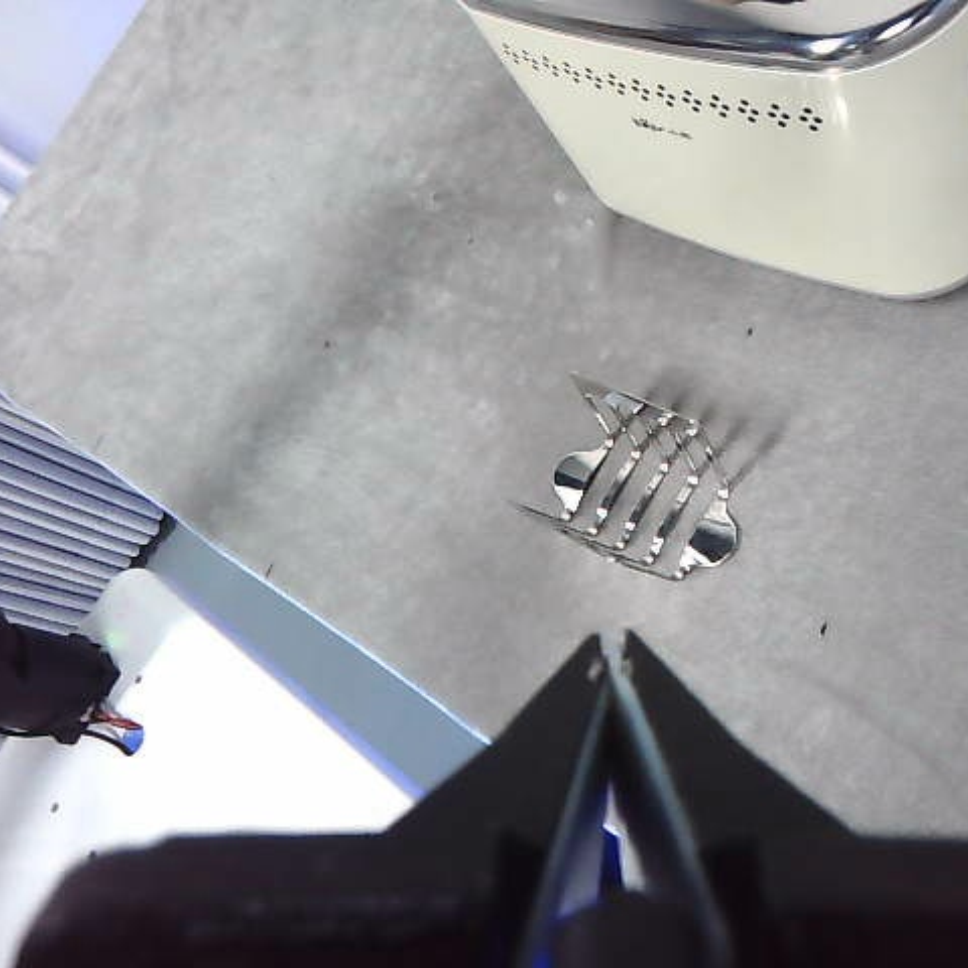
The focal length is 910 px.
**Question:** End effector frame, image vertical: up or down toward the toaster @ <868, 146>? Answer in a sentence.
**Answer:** Go up to aim at the toaster @ <868, 146>.

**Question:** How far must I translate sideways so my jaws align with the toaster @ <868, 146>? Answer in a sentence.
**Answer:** My estimate is 95mm right.

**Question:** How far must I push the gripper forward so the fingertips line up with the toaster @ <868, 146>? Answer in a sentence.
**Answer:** That'd be 258mm.

